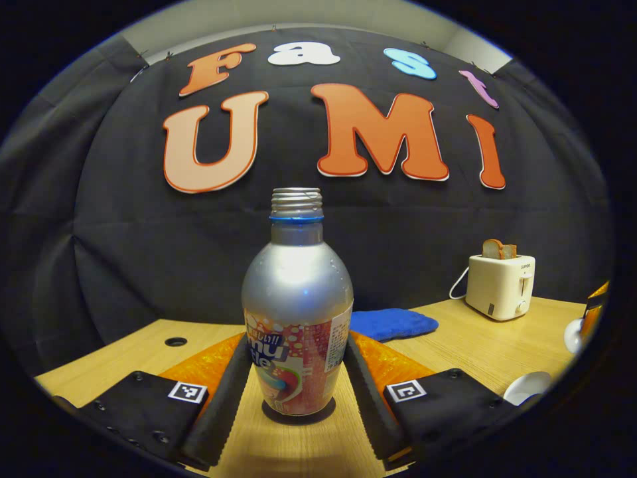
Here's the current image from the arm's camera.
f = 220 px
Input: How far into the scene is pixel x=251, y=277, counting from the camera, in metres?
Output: 0.104 metres
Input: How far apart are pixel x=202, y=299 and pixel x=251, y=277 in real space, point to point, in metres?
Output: 0.439 metres
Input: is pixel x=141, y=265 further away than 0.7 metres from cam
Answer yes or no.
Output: no
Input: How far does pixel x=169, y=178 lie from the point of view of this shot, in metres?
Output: 0.409 metres
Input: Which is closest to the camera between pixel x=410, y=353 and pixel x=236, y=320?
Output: pixel x=410, y=353
